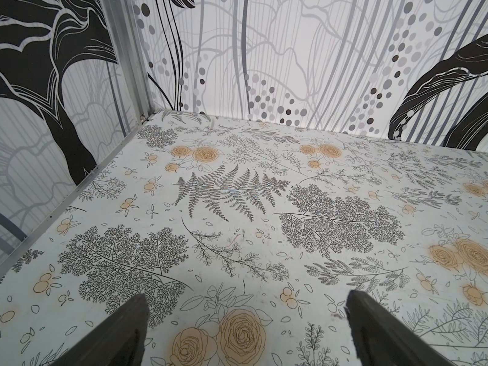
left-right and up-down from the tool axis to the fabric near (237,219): 1.1 cm to the left / 6.3 cm down
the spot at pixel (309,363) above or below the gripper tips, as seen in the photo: below
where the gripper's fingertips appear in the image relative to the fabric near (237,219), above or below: below
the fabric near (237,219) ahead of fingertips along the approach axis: 14.6 cm
